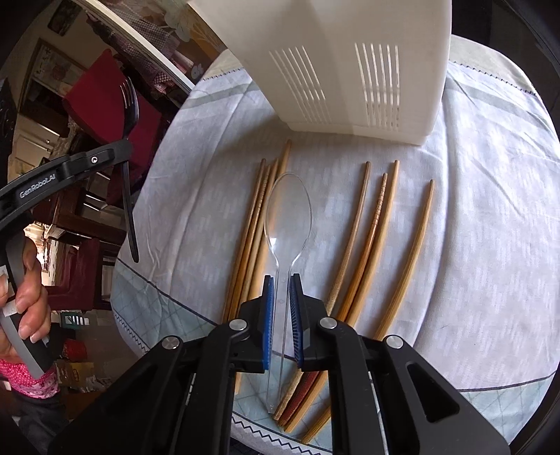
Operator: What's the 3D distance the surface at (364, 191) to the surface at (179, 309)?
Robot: Just about 20.8 cm.
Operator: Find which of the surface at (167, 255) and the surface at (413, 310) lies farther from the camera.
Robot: The surface at (167, 255) is the farther one.
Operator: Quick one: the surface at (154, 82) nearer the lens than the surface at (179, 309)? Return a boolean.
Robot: False
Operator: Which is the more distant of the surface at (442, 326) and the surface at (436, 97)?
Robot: That's the surface at (442, 326).
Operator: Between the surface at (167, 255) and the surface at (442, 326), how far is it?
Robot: It's about 27.3 cm.
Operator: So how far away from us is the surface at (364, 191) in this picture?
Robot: About 15.2 cm.
